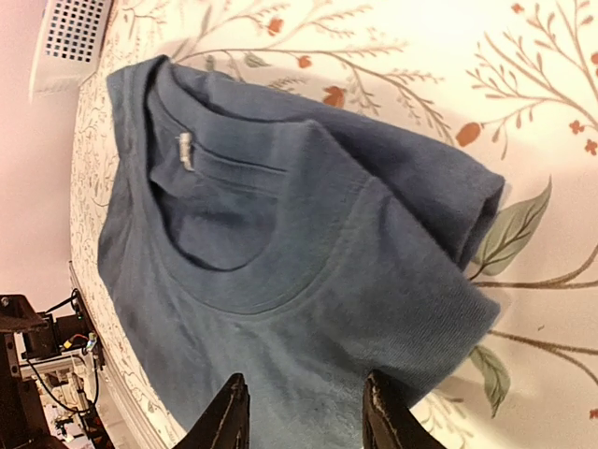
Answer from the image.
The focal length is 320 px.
Aligning the claw with the collar at pixel (x=280, y=281) in the gripper frame takes 0.9 centimeters left and 1.7 centimeters up.
The forward offset of the collar at pixel (x=280, y=281) from the gripper's fingertips along the approach axis is 3.6 centimeters.
